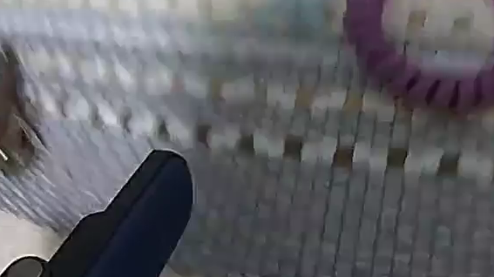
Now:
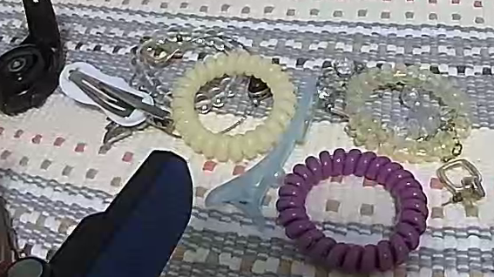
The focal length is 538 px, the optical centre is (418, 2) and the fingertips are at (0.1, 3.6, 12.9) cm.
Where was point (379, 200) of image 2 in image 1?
[477, 11]
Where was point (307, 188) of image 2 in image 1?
out of view
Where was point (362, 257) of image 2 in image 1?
[457, 92]
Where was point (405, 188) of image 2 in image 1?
out of view
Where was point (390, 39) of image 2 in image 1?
out of view
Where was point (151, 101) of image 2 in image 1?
out of view
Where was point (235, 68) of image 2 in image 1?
out of view
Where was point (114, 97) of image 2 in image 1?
out of view
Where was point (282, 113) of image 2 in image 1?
out of view
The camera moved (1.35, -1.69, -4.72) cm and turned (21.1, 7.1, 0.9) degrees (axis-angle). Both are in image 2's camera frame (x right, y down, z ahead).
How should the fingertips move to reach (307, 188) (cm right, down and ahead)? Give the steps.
Match in image 1: out of view, so can't triangulate
Estimated depth ≈ 18.5 cm
Right of the camera ≈ -4.1 cm
Down from the camera ≈ 6.8 cm
Offset = (right, down, depth) − fingertips = (-4.1, 6.8, 18.5) − (0.1, 3.6, 12.9) = (-4.2, 3.2, 5.6) cm
Is that point where the fingertips would close? no
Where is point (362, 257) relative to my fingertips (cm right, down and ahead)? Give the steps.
Match in image 1: (457, 92)
Lens distortion: too large to triangulate
Estimated depth ≈ 16.0 cm
Right of the camera ≈ -1.8 cm
Down from the camera ≈ 8.3 cm
Offset = (right, down, depth) − fingertips = (-1.8, 8.3, 16.0) − (0.1, 3.6, 12.9) = (-1.9, 4.7, 3.1) cm
Is that point where the fingertips would close? no
